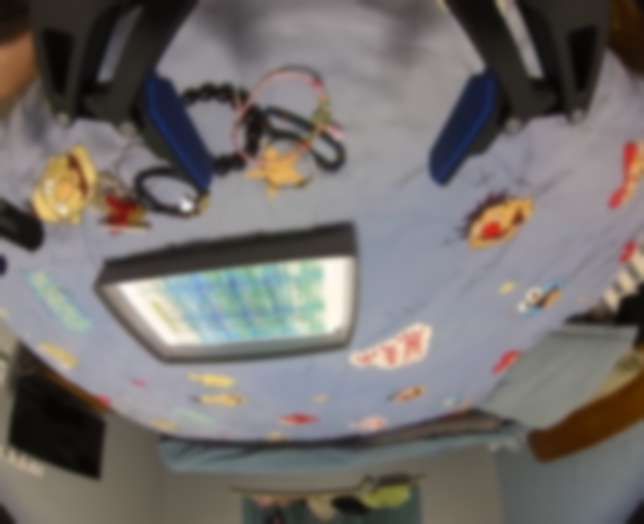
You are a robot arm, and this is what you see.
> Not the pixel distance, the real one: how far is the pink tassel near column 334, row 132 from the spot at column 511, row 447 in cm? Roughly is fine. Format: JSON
{"estimate_cm": 225}
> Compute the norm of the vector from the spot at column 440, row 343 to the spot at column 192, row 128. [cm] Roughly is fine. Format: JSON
{"estimate_cm": 51}
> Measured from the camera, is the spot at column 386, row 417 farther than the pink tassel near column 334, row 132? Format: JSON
{"estimate": true}
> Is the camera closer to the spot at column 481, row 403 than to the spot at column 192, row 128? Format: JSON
{"estimate": false}
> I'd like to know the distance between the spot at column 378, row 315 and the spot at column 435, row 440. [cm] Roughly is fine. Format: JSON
{"estimate_cm": 101}
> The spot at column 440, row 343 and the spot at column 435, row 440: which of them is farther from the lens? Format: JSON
{"estimate": "spot at column 435, row 440"}
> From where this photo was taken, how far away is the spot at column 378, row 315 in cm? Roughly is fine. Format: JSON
{"estimate_cm": 38}
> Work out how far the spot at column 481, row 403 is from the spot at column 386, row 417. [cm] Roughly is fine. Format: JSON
{"estimate_cm": 48}
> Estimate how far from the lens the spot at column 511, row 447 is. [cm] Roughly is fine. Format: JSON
{"estimate_cm": 124}
